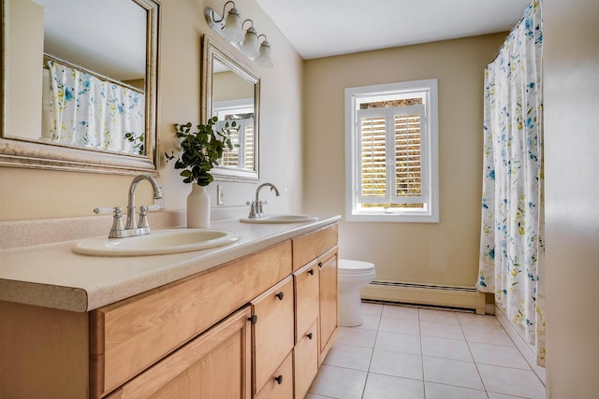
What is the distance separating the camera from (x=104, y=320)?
0.54 m

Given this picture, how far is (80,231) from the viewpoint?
1.02 meters

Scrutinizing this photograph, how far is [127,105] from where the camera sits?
49.3 inches

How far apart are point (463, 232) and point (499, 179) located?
0.60 metres

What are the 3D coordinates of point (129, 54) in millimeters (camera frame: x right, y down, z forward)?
(-652, -557, 1266)

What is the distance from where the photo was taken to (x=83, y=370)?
53 centimetres

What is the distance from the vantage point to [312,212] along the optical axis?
321 centimetres

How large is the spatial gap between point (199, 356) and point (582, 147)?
3.70ft

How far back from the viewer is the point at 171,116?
1.48 meters

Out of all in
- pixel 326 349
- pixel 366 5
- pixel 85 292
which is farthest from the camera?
pixel 366 5

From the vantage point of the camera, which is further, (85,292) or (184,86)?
(184,86)

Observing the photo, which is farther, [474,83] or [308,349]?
[474,83]

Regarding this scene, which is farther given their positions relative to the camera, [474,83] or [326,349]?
[474,83]

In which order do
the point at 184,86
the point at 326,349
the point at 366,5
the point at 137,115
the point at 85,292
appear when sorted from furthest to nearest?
the point at 366,5
the point at 326,349
the point at 184,86
the point at 137,115
the point at 85,292

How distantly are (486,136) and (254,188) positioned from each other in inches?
73.1

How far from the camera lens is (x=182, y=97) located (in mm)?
1556

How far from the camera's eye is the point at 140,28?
131 centimetres

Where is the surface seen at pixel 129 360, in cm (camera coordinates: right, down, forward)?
(-30, 29, 59)

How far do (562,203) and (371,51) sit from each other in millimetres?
2449

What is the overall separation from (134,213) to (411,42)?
273cm

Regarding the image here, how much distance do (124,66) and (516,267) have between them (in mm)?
2313

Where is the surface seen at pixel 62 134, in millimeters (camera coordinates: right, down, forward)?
(-723, -200, 1004)

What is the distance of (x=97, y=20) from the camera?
115 cm
